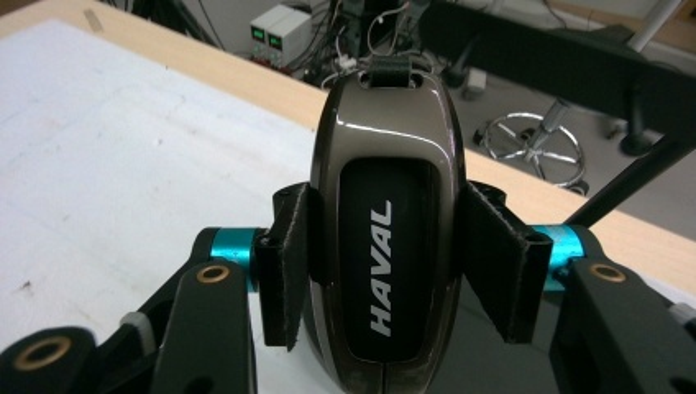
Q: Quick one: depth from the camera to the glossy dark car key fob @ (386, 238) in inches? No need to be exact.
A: Approximately 4 inches.
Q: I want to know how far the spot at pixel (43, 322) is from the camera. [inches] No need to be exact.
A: About 9 inches from the camera.
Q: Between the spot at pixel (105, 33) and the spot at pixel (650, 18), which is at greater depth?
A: The spot at pixel (650, 18), I'd say.
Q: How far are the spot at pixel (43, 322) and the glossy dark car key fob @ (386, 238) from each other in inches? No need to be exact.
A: Around 11 inches.
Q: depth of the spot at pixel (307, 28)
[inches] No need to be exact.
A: I'd estimate 61 inches.
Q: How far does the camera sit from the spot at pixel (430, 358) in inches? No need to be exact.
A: 4 inches or so.
